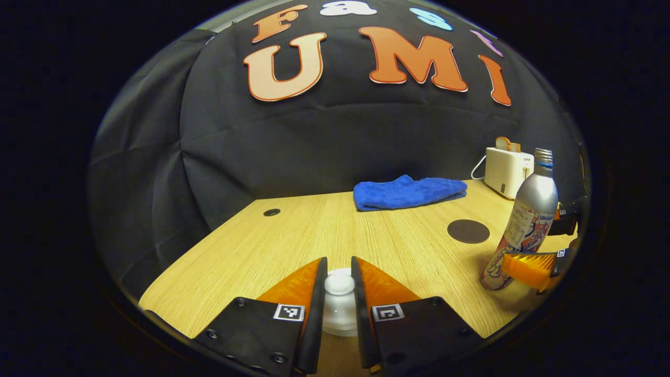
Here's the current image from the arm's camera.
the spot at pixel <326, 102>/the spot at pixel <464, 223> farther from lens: The spot at pixel <326, 102>
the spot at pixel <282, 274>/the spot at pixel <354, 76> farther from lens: The spot at pixel <354, 76>
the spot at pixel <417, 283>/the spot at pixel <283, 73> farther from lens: The spot at pixel <283, 73>
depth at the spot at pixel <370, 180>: 22 inches
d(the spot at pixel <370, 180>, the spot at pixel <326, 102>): 13 inches
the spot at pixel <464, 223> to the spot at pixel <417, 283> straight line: 8 inches
